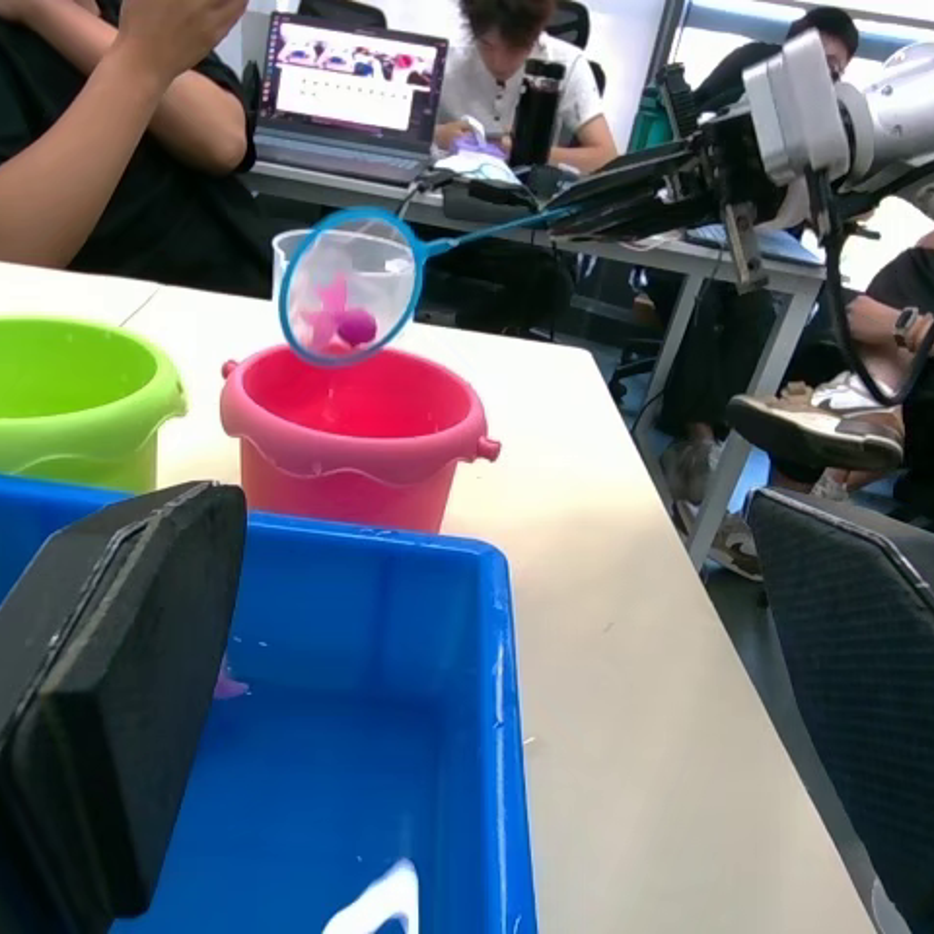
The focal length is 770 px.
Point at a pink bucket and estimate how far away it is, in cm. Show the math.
Position in the image: (357, 442)
Edges: (222, 417), (498, 451)
Apparent size = √((498 − 222)² + (451 − 417)²) = 278 px
Actual size ≈ 11.6 cm
Distance from the camera = focal length × actual size ÷ apparent size = 770 × 11.6 ÷ 278 = 32.1 cm
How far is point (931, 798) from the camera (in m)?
0.07
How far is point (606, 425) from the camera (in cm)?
57.4
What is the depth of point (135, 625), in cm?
6.4
